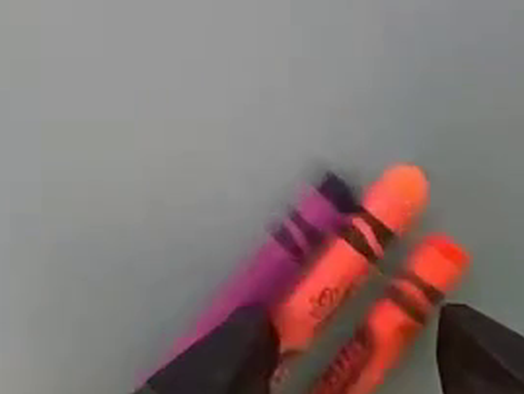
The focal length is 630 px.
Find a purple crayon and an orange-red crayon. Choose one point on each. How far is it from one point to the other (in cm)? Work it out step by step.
Purple crayon: pixel (265, 277), depth ≈ 11.3 cm
Orange-red crayon: pixel (396, 197), depth ≈ 11.0 cm
Gap across the image ≈ 2.7 cm
Depth gap = 11.3 - 11.0 = 0.3 cm
Straight-line distance = √(gap across the image² + depth gap²) = √(2.7² + 0.3²) = 2.7 cm
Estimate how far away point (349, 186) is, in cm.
12.1
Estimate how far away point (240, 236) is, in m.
0.121
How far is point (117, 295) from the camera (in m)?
0.122
